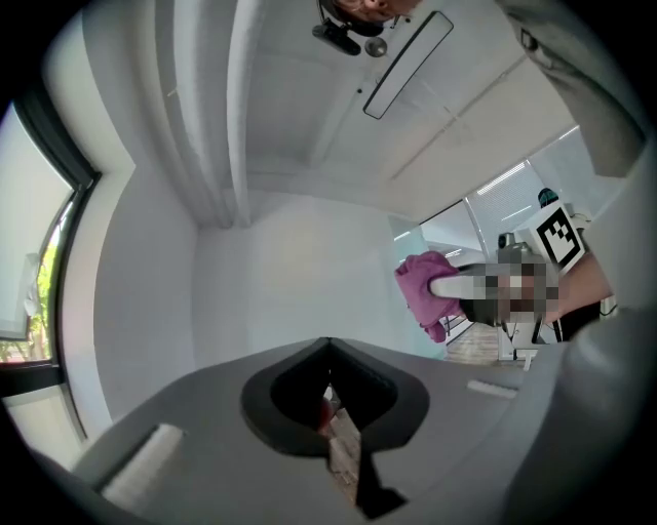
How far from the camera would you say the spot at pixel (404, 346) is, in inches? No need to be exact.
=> 67
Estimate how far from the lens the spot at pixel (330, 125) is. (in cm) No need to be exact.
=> 158
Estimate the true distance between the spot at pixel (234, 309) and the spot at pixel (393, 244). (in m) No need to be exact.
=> 2.12
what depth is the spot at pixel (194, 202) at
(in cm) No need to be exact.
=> 93
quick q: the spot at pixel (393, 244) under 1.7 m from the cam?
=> no
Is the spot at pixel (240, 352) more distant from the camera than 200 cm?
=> no
